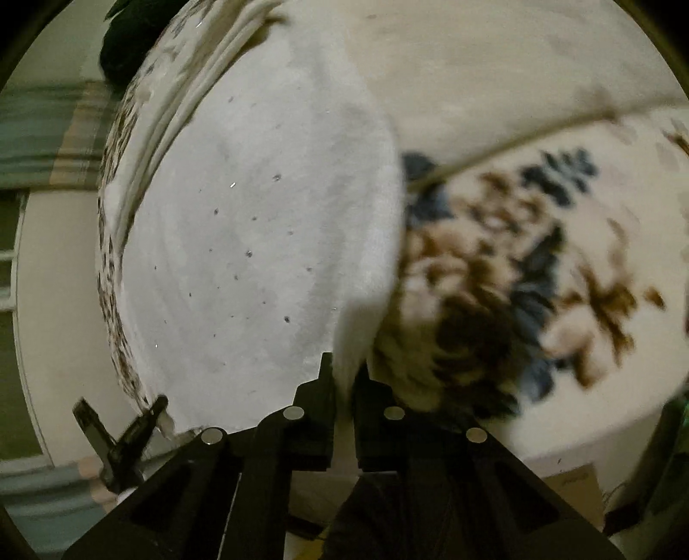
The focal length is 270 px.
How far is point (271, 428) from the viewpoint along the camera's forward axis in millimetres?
66

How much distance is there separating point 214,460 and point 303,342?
7.9 centimetres

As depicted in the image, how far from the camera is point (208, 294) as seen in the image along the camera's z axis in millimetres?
167

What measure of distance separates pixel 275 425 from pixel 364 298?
0.056 meters

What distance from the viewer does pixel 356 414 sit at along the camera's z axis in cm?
7.7

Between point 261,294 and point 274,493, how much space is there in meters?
0.106

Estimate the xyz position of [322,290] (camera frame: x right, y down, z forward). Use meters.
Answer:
(-0.009, 0.000, 0.117)

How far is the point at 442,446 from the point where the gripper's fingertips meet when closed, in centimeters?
7.6

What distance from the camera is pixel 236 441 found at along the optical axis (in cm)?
6.2

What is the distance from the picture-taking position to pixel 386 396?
0.082 meters

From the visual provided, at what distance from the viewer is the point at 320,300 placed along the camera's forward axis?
11.9 cm

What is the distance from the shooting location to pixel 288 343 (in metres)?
0.132

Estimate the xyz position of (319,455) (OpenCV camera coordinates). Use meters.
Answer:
(-0.006, 0.044, 0.061)

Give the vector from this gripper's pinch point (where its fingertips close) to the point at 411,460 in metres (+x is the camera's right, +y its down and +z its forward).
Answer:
(0.015, 0.004, -0.076)

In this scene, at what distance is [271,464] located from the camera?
0.169ft

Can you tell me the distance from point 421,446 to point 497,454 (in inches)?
0.83

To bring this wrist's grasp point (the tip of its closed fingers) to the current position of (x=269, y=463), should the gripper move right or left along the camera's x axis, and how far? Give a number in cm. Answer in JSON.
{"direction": "left", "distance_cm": 1.9}

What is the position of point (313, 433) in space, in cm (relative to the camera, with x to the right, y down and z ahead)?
(-0.9, 4.1, 6.9)

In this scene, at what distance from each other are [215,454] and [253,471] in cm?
1.3

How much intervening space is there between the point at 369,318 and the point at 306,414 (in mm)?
43

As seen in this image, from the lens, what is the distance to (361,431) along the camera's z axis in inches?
2.68
